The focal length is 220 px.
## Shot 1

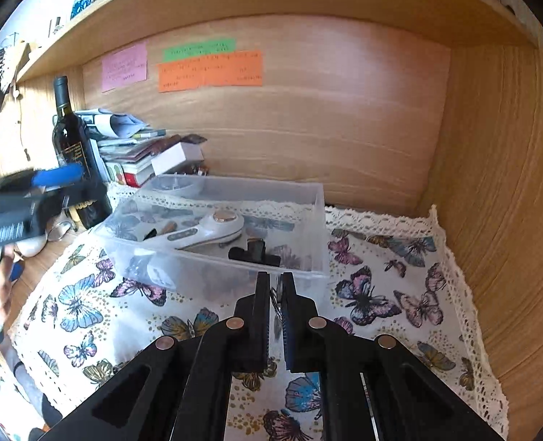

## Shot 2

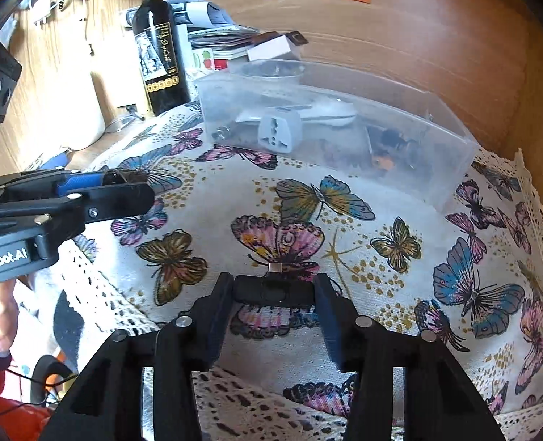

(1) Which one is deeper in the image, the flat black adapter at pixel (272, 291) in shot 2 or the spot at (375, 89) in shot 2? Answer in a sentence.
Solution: Of the two, the spot at (375, 89) in shot 2 and the flat black adapter at pixel (272, 291) in shot 2, the farther is the spot at (375, 89) in shot 2.
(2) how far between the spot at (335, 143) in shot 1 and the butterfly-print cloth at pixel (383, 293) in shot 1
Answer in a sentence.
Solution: distance from the spot at (335, 143) in shot 1 to the butterfly-print cloth at pixel (383, 293) in shot 1 is roughly 25.1 centimetres
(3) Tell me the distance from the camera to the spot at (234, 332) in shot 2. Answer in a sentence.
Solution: The scene depth at the spot at (234, 332) in shot 2 is 10.6 centimetres.
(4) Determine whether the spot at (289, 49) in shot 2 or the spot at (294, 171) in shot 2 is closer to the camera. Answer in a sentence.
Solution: Comparing the spot at (289, 49) in shot 2 with the spot at (294, 171) in shot 2, the nearer to the camera is the spot at (294, 171) in shot 2.
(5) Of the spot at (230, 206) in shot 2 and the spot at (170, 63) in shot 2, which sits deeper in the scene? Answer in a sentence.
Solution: Of the two, the spot at (230, 206) in shot 2 and the spot at (170, 63) in shot 2, the farther is the spot at (170, 63) in shot 2.
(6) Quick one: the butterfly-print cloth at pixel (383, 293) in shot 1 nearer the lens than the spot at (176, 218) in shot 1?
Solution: Yes.
